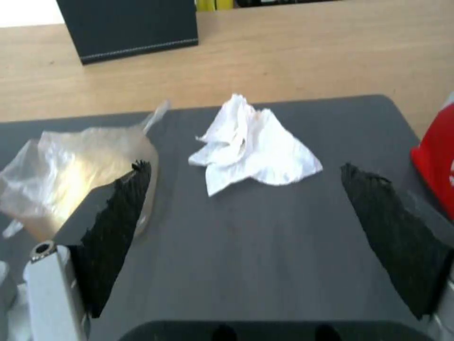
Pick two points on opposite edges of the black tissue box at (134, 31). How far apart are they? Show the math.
Real size: about 19.7 cm
Edge pixels: (69, 31), (196, 31)
Size in the image = 196 - 69 = 127 px
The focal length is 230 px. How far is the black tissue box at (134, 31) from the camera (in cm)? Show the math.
Distance from the camera = focal length * real size / size in the image = 230 * 19.7 / 127 = 35.7 cm
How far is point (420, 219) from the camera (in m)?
0.08
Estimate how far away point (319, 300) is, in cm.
17.2
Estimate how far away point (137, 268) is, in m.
0.19
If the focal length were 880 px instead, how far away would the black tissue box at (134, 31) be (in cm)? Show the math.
Distance from the camera = focal length * real size / size in the image = 880 * 19.7 / 127 = 136.5 cm
